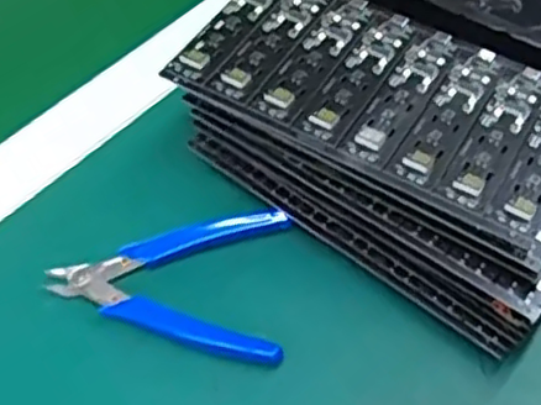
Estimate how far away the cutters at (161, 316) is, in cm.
39.1
